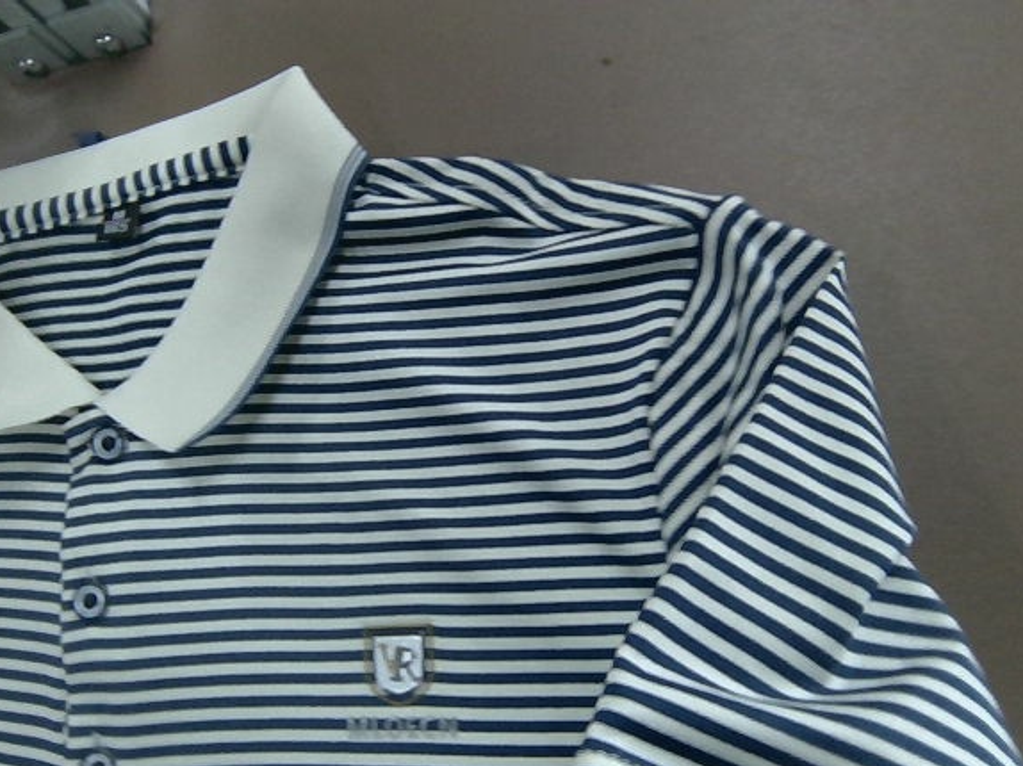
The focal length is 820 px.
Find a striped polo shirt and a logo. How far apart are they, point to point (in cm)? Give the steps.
Striped polo shirt: at (391, 506), depth ≈ 24.1 cm
Logo: at (398, 651), depth ≈ 23.3 cm
Difference across the image ≈ 4.0 cm
Depth difference = 24.1 − 23.3 = 0.8 cm
Distance = √(difference across the image² + depth difference²) = √(4.0² + 0.8²) = 4.1 cm
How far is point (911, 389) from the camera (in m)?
0.218
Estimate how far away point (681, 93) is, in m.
0.251
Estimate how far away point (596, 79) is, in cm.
25.9
